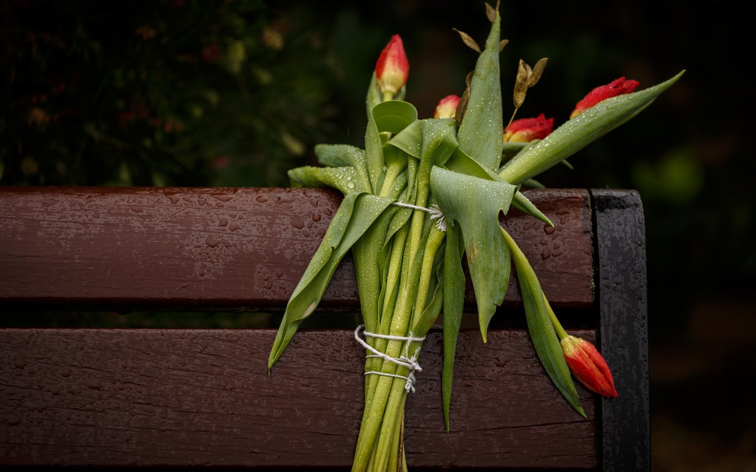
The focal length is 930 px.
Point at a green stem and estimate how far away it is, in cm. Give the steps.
Location: (390, 350)
Endpoints: (361, 471), (422, 212)
Size in the image = sqrt((422 - 361)^2 + (471 - 212)^2) = 266 px
Physical size: about 18.2 cm
Distance from the camera = focal length * physical size / size in the image = 930 * 18.2 / 266 = 63.6 cm
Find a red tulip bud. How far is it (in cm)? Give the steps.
Location: (604, 94)
Endpoints: (569, 115), (636, 80)
Size in the image = sqrt((636 - 569)^2 + (115 - 80)^2) = 76 px
Physical size: about 5.5 cm
Distance from the camera = focal length * physical size / size in the image = 930 * 5.5 / 76 = 67.3 cm
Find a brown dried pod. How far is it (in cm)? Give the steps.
Location: (521, 84)
Endpoints: (515, 110), (524, 61)
Size in the image = sqrt((524 - 515)^2 + (110 - 61)^2) = 50 px
Physical size: about 3.6 cm
Distance from the camera = focal length * physical size / size in the image = 930 * 3.6 / 50 = 67.0 cm
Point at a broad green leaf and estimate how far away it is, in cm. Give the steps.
Location: (451, 310)
Endpoints: (447, 429), (454, 226)
Size in the image = sqrt((454 - 447)^2 + (429 - 226)^2) = 203 px
Physical size: about 14.0 cm
Distance from the camera = focal length * physical size / size in the image = 930 * 14.0 / 203 = 64.1 cm
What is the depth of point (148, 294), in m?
0.671
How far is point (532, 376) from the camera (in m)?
0.666
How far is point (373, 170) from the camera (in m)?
0.680
